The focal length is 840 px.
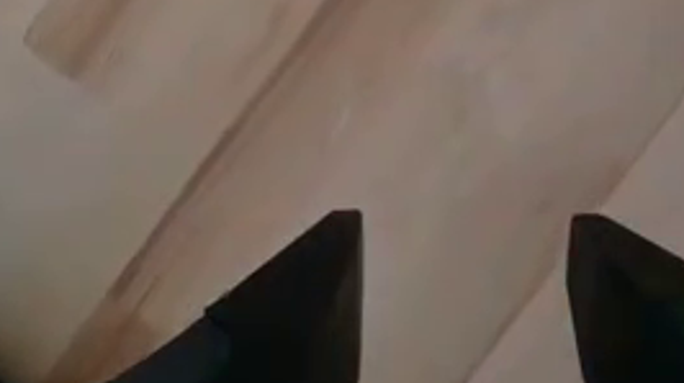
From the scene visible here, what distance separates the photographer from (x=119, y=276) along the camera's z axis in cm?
36.3

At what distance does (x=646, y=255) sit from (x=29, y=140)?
12.63 inches

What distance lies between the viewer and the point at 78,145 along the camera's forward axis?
1.181ft

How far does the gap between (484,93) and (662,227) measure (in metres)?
0.091

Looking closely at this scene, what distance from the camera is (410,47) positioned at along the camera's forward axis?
340mm

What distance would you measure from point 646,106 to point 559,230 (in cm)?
6.2

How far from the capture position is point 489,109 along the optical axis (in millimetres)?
339

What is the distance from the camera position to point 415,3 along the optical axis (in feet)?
1.110

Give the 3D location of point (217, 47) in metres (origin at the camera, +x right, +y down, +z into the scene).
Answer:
(-0.052, -0.061, 0.349)

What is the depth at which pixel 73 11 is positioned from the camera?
355 mm

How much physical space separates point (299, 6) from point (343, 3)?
0.060ft

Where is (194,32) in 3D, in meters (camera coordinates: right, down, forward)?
(-0.061, -0.067, 0.350)

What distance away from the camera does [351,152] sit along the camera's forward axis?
0.347 metres

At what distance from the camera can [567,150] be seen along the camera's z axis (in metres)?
0.337

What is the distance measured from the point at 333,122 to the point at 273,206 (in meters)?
0.043

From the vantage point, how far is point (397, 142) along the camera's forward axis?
345 mm

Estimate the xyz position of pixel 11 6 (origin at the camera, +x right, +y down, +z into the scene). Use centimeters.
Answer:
(-14.0, -7.9, 35.8)

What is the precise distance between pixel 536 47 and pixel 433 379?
0.144 metres
